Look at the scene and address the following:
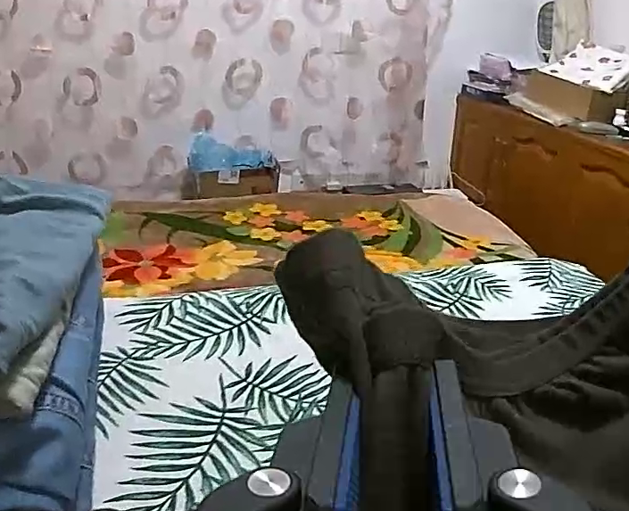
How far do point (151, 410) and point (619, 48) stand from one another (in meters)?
2.180

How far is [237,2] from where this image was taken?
6.233ft

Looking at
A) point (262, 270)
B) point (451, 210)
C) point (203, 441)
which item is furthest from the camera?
point (451, 210)

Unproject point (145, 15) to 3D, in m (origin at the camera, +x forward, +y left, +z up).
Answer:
(1.822, 0.640, 0.861)

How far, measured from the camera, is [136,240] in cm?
125.5

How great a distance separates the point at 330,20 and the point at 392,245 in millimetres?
1132

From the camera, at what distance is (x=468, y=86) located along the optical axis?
2.232 meters

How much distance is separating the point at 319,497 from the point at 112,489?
261mm

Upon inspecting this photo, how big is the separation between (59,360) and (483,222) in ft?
4.505

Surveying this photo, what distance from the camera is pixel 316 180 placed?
223.8 centimetres

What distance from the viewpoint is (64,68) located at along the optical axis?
180.2 centimetres

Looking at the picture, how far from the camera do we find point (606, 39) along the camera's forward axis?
1894 millimetres

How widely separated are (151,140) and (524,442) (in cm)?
203.8

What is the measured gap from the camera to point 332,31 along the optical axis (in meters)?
2.032

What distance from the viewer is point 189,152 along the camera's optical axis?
206.9 centimetres

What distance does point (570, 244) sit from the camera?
1728 millimetres

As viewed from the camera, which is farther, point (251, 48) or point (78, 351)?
point (251, 48)

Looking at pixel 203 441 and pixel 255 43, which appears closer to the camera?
pixel 203 441

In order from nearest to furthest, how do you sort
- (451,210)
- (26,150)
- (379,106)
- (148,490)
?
(148,490)
(451,210)
(26,150)
(379,106)

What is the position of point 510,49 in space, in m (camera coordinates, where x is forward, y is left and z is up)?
(2.253, -0.862, 0.934)

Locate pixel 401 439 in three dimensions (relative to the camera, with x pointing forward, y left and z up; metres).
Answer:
(0.110, -0.017, -0.039)

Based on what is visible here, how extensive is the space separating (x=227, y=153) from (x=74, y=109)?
0.616 m

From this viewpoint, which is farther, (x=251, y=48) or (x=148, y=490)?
(x=251, y=48)
